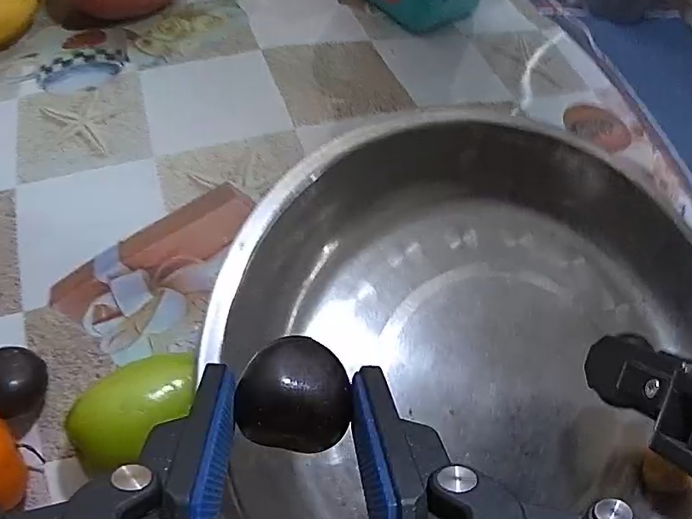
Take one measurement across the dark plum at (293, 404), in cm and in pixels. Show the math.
True size: about 2.7 cm
Edge pixels: (285, 450), (306, 337)
Size in pixels = sqrt((306 - 285)^2 + (450 - 337)^2) = 115 px
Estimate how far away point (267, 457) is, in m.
0.158
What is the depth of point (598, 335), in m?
0.201
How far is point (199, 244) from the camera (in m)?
0.211
